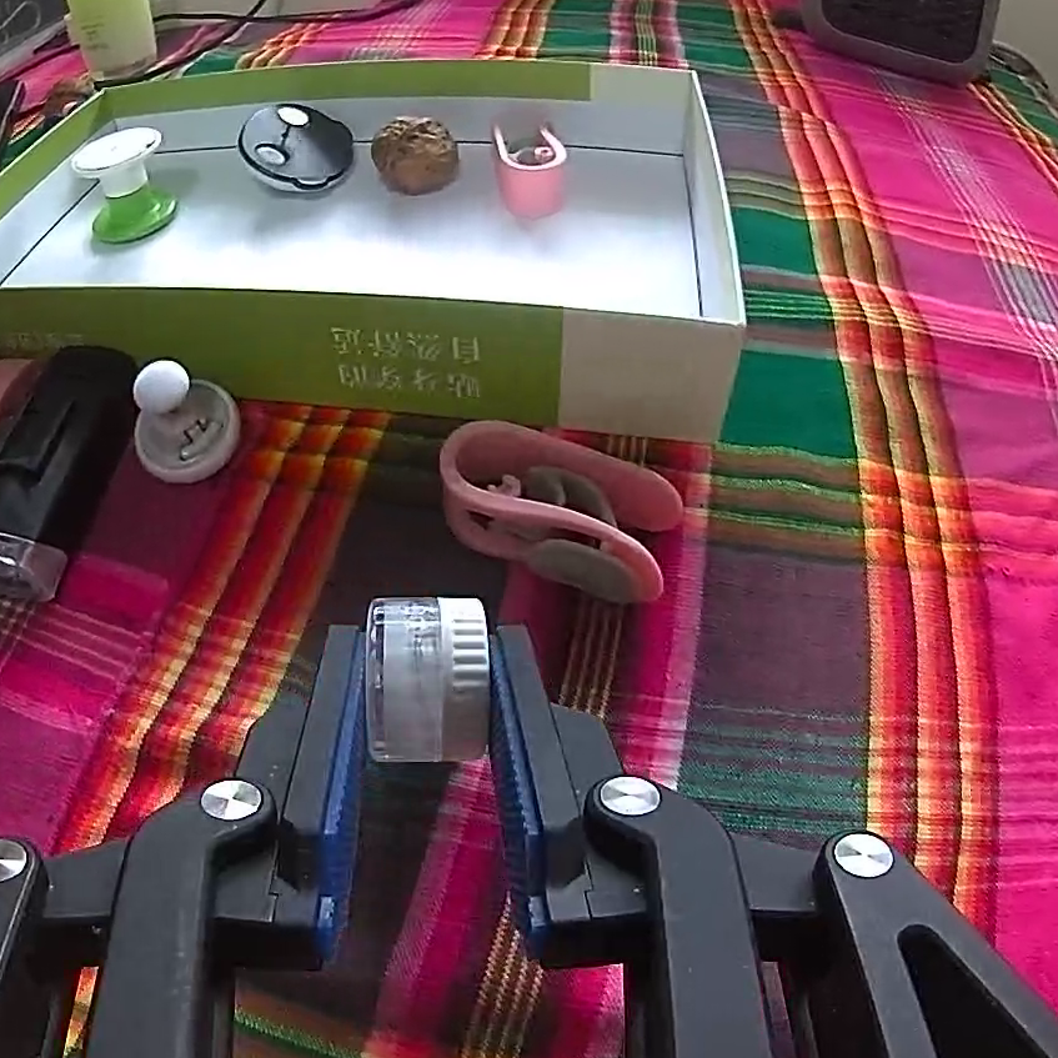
Suppose scene points in front of the lens get negative z values. Which object's z is the maximum of the two, the white lid or the black-and-white disc?
[A] the black-and-white disc
[B] the white lid
B
Is it untrue that the white lid is not left of the green-based spool?
[A] yes
[B] no
B
Moving straight at a fixed speed, which of the white lid or the green-based spool would take the camera fewer seconds to touch?
[A] the green-based spool
[B] the white lid
B
If a crop box centered on the pink clip were slid until it was centered on the black-and-white disc, would it slide right or left?
[A] left
[B] right
A
From the camera's view, which of left or right makes the statement 'the white lid lies to the ___ of the green-based spool' untrue?
[A] left
[B] right
A
If the camera focused exactly on the green-based spool, would the white knob be blurred because it lies in front of the focus or behind the focus?
[A] in front of the focus
[B] behind the focus
A
